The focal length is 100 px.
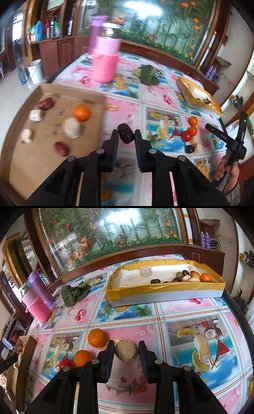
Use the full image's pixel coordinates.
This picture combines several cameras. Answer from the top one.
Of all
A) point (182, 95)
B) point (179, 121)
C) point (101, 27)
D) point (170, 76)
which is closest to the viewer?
point (101, 27)

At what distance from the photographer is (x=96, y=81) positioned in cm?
30.0

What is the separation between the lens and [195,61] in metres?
1.081

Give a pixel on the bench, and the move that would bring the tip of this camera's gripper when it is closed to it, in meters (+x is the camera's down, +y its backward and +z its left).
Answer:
(159, 98), offset (-0.063, -0.190, -0.111)

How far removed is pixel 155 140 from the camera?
212 mm

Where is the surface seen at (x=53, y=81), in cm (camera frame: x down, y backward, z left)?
(-8.3, -25.3, 24.4)

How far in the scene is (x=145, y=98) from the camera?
0.991 ft

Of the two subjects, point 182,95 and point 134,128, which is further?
point 182,95

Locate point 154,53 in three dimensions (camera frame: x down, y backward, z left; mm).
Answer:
(-684, -1076, -357)

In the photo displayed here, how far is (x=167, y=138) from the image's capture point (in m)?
0.222

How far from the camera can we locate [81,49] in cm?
107.5

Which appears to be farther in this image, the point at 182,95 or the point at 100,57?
the point at 182,95

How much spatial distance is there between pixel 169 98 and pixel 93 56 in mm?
291

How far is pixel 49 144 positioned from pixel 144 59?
0.562 metres

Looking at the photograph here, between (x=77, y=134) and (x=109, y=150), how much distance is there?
0.368 ft

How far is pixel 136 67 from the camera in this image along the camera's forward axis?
440 mm

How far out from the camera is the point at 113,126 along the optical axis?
0.698ft

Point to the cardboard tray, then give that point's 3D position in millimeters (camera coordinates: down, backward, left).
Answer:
[52,114], at (18, -181, 174)

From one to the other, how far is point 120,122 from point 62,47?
1396 millimetres
